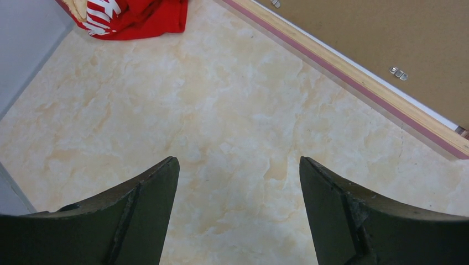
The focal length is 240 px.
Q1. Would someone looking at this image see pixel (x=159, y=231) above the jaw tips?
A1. No.

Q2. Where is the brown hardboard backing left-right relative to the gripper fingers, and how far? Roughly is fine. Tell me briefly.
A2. Approximately 22 centimetres right.

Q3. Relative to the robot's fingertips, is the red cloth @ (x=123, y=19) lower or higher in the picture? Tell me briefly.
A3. The red cloth @ (x=123, y=19) is higher in the picture.

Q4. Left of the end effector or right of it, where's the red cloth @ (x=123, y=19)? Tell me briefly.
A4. Left for the red cloth.

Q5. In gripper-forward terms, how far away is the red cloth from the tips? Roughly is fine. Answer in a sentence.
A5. I'd say 30 centimetres.

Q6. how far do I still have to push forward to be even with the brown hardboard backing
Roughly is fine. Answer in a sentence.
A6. It's 22 centimetres.

